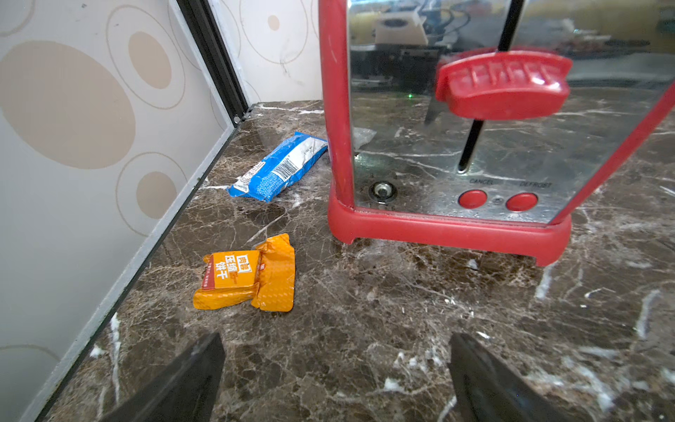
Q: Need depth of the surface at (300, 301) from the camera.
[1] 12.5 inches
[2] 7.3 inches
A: [2]
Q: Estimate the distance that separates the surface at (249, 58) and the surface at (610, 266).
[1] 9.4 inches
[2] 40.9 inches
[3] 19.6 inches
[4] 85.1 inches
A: [3]
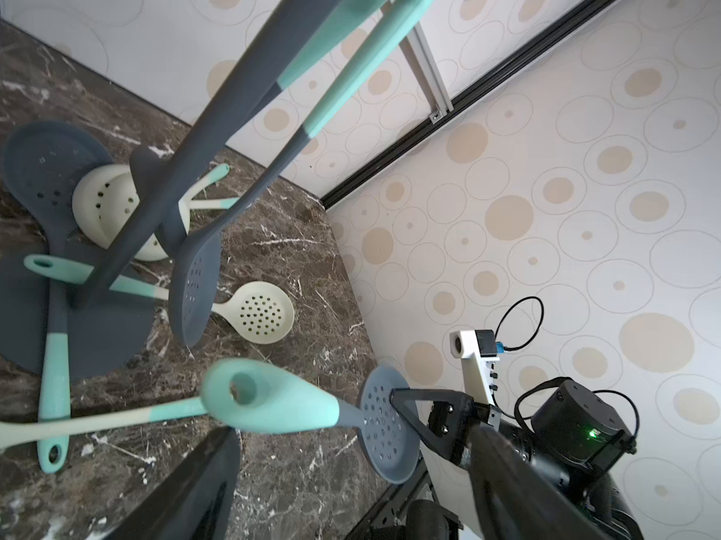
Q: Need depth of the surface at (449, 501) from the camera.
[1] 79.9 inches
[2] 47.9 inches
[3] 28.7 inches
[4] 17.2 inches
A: [3]
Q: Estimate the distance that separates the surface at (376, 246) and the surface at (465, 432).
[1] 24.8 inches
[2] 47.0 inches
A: [1]
